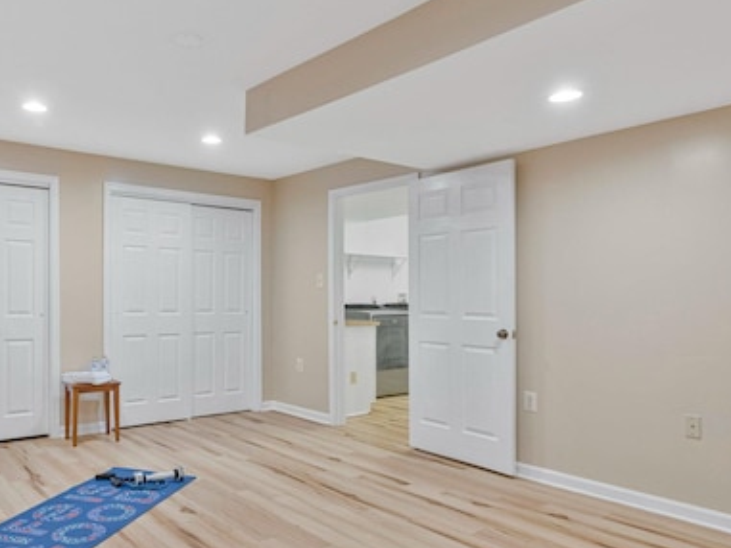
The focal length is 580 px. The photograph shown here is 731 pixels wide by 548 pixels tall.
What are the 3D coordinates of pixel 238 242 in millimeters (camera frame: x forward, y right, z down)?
(5771, -1306, -319)

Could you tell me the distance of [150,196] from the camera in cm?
509

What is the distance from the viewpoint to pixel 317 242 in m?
5.52

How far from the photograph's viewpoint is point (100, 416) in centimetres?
461

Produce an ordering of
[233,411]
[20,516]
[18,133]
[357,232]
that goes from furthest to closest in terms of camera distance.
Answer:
[357,232] → [233,411] → [18,133] → [20,516]

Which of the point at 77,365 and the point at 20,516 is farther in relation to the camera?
the point at 77,365

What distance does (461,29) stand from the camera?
2.40 meters

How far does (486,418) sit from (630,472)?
0.89 meters

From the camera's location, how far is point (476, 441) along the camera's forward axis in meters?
4.14

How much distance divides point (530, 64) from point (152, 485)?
3.00 m

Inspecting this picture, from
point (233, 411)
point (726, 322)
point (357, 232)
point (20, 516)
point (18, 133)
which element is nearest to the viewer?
point (20, 516)

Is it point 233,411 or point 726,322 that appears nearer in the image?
point 726,322

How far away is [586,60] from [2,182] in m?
4.10

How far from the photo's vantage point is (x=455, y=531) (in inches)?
116

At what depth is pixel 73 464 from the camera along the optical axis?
370 centimetres

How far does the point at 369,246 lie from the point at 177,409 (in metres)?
3.77

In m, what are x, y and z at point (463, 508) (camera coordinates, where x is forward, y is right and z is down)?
(3.29, 0.53, 1.32)

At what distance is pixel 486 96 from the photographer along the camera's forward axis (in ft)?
9.80

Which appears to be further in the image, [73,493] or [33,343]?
[33,343]

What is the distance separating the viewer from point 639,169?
11.9 ft

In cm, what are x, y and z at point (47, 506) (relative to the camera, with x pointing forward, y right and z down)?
(289, -175, 128)

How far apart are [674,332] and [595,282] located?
0.51m

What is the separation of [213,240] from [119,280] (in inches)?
41.6
